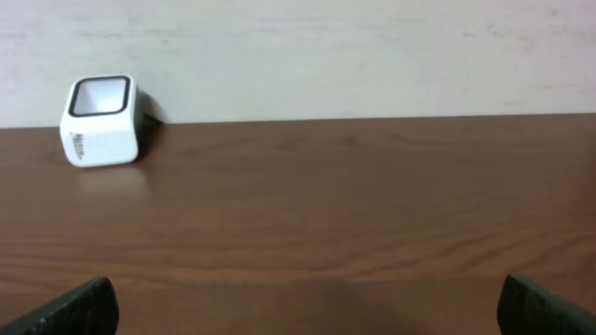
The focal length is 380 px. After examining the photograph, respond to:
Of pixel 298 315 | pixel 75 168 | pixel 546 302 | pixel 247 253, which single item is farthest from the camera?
pixel 75 168

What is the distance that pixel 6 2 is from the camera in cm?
51.4

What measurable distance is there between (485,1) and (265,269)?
464mm

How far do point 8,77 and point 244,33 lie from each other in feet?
1.174

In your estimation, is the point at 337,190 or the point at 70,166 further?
the point at 70,166

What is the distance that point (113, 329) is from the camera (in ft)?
0.303

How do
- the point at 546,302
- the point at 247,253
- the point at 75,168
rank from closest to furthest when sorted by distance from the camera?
the point at 546,302, the point at 247,253, the point at 75,168

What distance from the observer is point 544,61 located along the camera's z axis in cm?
55.4

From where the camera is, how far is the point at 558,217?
1.238 feet

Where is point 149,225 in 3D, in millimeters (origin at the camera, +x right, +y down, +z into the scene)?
(-150, 59, 385)

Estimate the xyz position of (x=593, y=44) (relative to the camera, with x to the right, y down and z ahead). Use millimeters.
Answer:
(431, -179, 544)

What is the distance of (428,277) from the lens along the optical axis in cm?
31.4

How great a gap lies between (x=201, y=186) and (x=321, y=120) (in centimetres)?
23.1

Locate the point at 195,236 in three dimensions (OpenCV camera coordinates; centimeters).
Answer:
(-10.0, 6.7, 36.9)

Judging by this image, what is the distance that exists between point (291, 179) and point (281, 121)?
165mm

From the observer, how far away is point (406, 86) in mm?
572

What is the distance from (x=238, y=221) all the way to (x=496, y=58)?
0.444 meters

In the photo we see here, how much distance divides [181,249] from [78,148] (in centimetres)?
22.1

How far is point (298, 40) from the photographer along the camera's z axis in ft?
1.764

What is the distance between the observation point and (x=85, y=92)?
50.4 centimetres

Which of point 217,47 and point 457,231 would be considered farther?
point 217,47

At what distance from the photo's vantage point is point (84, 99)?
49.5 centimetres

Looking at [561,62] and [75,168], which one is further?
[561,62]
